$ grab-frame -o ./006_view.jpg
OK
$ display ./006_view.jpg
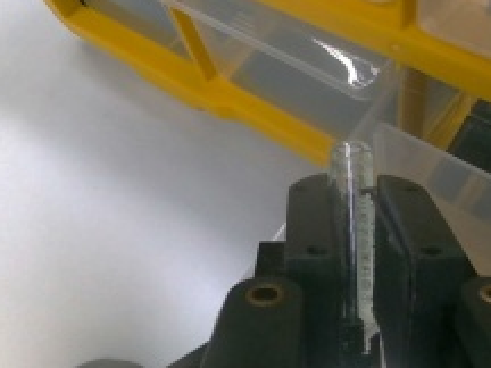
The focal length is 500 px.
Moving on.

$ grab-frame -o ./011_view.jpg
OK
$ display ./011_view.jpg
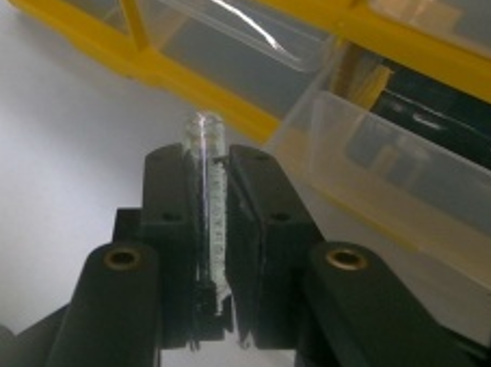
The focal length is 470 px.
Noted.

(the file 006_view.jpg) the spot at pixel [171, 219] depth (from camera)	26.8 cm
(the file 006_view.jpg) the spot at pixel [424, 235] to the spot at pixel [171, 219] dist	20.4 cm
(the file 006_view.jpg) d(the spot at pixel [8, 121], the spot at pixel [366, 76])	25.9 cm
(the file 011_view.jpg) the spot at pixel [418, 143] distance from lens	15.6 cm
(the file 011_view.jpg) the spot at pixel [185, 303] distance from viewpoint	7.8 cm
